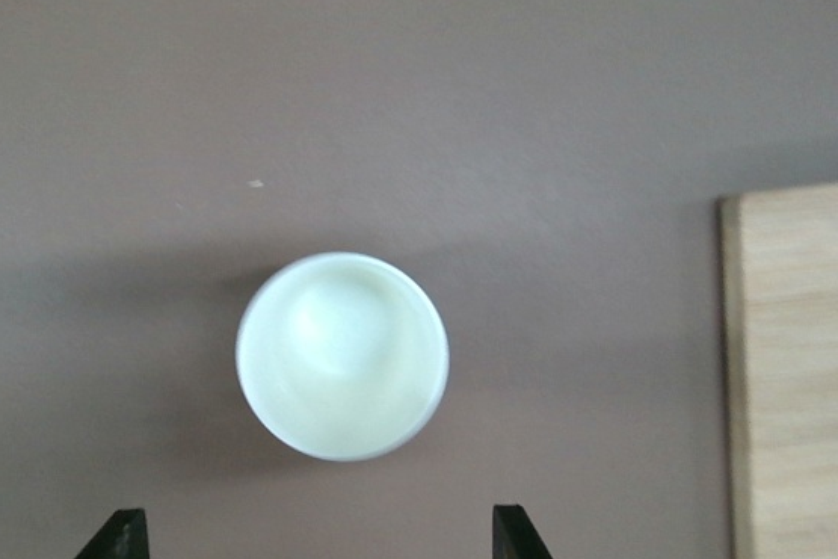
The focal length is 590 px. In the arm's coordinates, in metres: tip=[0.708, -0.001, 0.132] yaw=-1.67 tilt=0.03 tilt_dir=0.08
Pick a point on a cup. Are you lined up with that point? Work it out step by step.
Cup: pixel (341, 357)
Spot straight below the gripper: (328, 453)
Offset right in the image ≈ 0.003 m
Offset up in the image ≈ 0.025 m
Image right, in the arm's axes = (cos(yaw), sin(yaw)) = (cos(-1.67), sin(-1.67)) = (-0.099, -0.995)
Image up, in the arm's axes = (-sin(yaw), cos(yaw)) = (0.995, -0.099)
Move = offset right * image right + offset up * image up = 0.003 * (-0.099, -0.995) + 0.025 * (0.995, -0.099) = (0.025, -0.005) m
New position = tip + move = (0.708, -0.001) + (0.025, -0.005) = (0.733, -0.006) m
Length of the move = sqrt(0.025^2 + (-0.005)^2) = 0.025 m
Lined up (within 0.02 m)? 0.025 >= 0.02, so no
